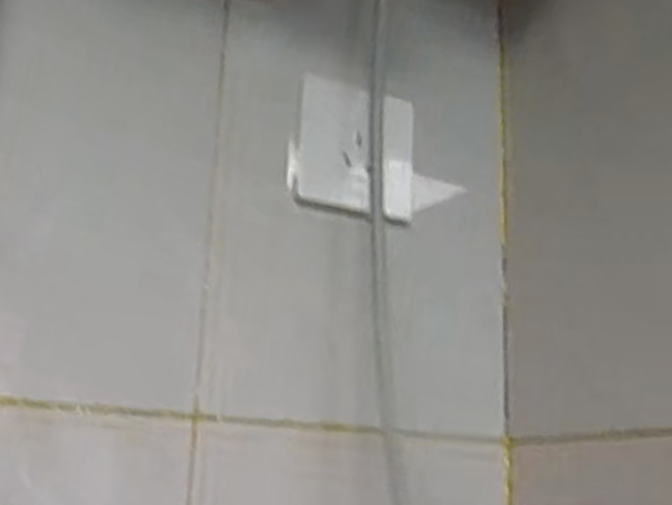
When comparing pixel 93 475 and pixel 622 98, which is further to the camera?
pixel 622 98

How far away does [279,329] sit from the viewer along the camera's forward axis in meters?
0.540

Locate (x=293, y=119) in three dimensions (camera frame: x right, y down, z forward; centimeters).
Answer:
(-2.7, -8.5, 57.7)

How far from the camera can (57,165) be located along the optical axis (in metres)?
0.496

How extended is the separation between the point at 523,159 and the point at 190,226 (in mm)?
262

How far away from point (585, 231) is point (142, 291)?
0.312 meters

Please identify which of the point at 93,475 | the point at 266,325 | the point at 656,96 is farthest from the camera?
the point at 656,96

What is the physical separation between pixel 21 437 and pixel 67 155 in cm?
15.3

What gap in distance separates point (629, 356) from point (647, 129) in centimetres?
15.3

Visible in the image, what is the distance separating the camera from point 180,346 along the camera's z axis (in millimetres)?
505

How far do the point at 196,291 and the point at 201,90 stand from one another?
0.122 meters

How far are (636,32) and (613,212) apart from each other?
0.123 metres

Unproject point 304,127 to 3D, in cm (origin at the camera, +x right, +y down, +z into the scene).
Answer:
(-2.0, -7.9, 57.3)

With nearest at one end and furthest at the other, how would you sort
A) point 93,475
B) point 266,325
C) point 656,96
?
point 93,475 → point 266,325 → point 656,96

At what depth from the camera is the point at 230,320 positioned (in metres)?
0.523

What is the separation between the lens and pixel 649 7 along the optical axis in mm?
605

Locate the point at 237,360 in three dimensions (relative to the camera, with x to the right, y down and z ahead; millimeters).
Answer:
(-56, 62, 520)

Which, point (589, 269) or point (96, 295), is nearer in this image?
point (96, 295)

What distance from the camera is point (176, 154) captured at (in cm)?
53.2

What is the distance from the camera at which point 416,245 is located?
0.608 m

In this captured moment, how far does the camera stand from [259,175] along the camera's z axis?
22.03 inches

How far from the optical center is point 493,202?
0.629 metres

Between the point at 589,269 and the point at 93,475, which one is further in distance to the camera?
the point at 589,269
